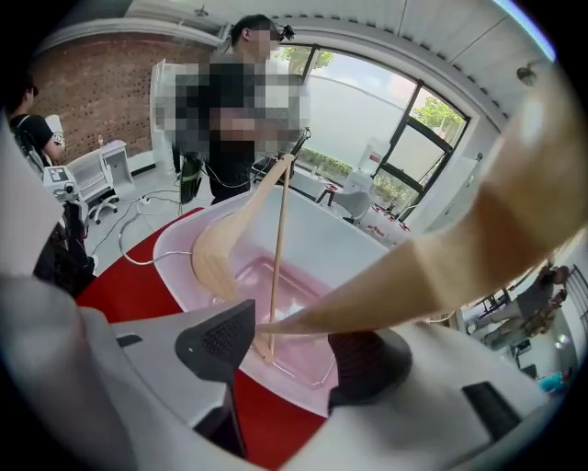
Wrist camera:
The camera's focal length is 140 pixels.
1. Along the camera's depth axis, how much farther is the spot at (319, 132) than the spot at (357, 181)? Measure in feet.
About 1.3 feet.
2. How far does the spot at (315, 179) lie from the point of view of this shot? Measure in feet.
About 8.0 feet.
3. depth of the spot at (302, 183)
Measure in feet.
About 8.3 feet.
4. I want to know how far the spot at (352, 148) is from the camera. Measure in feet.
About 6.8 feet.
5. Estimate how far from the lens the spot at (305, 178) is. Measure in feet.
About 8.0 feet.
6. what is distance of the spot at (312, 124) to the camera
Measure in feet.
About 6.8 feet.
